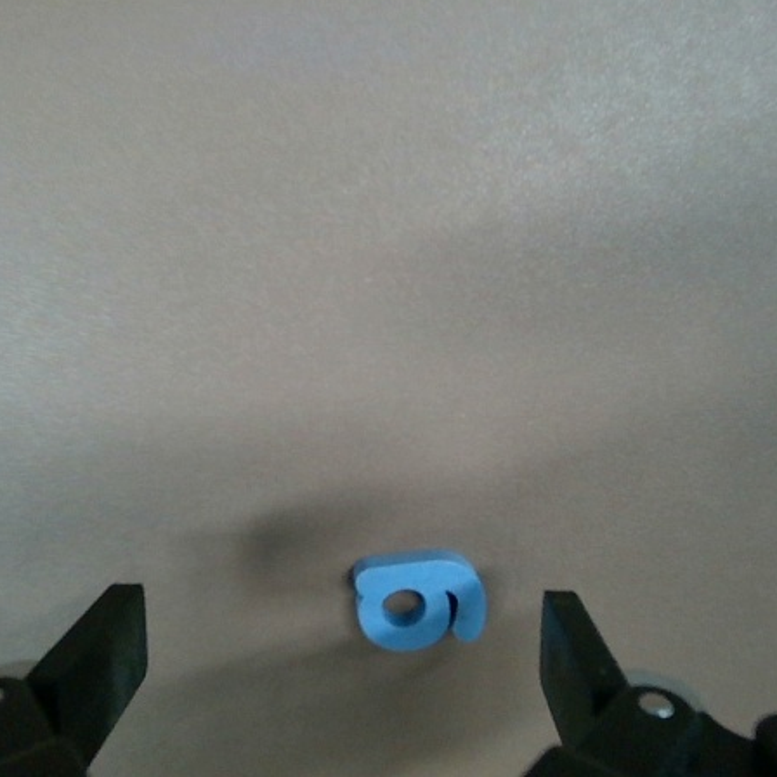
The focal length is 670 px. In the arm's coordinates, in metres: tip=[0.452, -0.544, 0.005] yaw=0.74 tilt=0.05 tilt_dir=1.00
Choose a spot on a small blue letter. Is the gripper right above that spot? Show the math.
Small blue letter: pixel (444, 578)
Where the gripper would land: (345, 598)
Gap right in the picture ~ 0.026 m
Gap up in the picture ~ 0.006 m
Picture right, in the arm's axes = (cos(yaw), sin(yaw)) = (cos(0.74), sin(0.74)) = (0.738, 0.674)
Picture up, in the arm's axes = (-sin(yaw), cos(yaw)) = (-0.674, 0.738)
Move = gap right * picture right + gap up * picture up = 0.026 * (0.738, 0.674) + 0.006 * (-0.674, 0.738) = (0.015, 0.022) m
Target = tip + move = (0.452, -0.544) + (0.015, 0.022) = (0.467, -0.522) m
Distance to move = sqrt(0.015**2 + 0.022**2) = 0.027 m
Lined up (within 0.02 m)? 0.027 >= 0.02, so no
